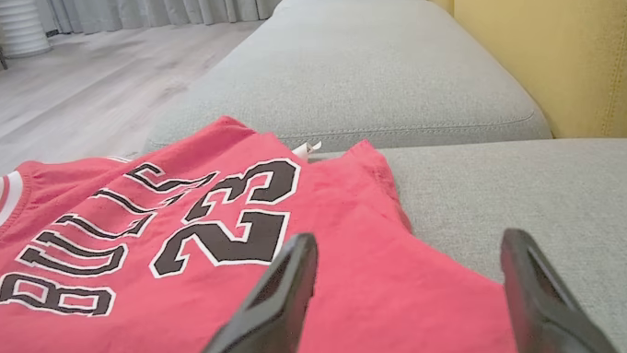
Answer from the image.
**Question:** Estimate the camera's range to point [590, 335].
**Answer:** about 6.8 centimeters

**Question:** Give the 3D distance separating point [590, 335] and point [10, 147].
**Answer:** about 192.6 centimeters

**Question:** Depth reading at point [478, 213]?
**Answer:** about 29.0 centimeters

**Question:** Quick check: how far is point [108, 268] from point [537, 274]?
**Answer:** about 25.0 centimeters

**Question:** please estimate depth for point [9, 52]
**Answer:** about 308.8 centimeters

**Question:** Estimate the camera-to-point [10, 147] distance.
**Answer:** about 169.2 centimeters

